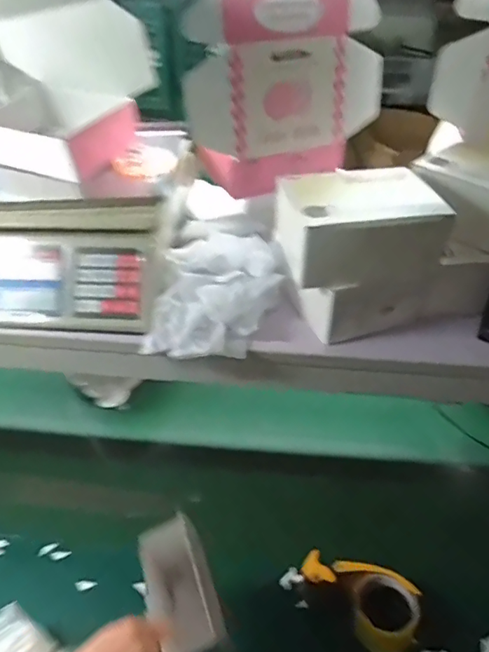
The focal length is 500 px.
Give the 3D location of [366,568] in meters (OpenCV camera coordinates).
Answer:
(0.177, 0.351, 0.728)

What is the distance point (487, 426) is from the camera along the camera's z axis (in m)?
1.007

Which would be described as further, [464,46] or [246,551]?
[246,551]

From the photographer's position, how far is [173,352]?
520mm

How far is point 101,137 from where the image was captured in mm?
661

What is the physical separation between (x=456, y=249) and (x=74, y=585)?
0.728 meters

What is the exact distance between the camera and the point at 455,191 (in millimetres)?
535

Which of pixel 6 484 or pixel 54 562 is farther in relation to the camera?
pixel 6 484

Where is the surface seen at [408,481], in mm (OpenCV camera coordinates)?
(300, 284, 918)

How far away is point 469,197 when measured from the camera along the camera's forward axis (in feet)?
1.735

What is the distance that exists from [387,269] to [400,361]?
0.326ft

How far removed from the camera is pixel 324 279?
0.484 meters

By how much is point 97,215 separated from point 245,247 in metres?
0.168

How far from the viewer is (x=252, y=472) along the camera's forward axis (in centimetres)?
93.3

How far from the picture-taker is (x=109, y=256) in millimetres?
536

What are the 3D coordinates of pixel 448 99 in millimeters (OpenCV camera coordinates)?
(243, -270, 598)

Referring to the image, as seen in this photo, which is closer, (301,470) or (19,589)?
(19,589)

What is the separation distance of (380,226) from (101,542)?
68.7 centimetres

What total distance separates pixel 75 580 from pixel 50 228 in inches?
21.83

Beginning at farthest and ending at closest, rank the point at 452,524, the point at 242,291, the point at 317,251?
the point at 452,524 > the point at 242,291 > the point at 317,251

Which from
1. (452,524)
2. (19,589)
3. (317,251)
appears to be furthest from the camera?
(452,524)

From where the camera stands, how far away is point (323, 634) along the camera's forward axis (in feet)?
2.499

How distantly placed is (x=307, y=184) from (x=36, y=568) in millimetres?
717
